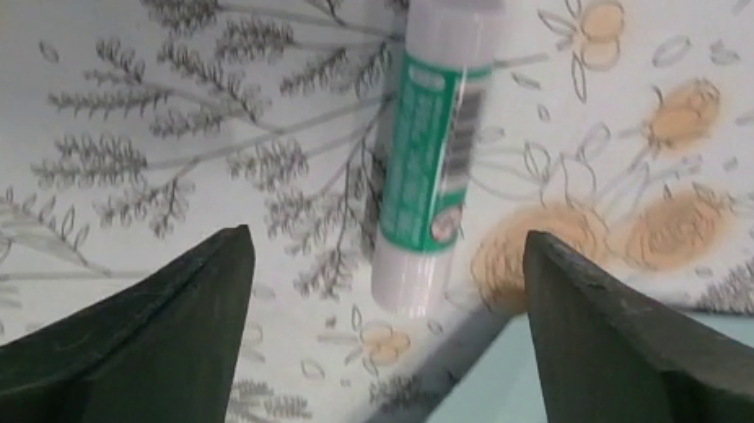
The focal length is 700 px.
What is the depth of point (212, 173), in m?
0.167
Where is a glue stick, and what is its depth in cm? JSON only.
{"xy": [456, 18], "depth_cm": 13.8}
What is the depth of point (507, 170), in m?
0.182
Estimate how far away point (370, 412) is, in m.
0.222
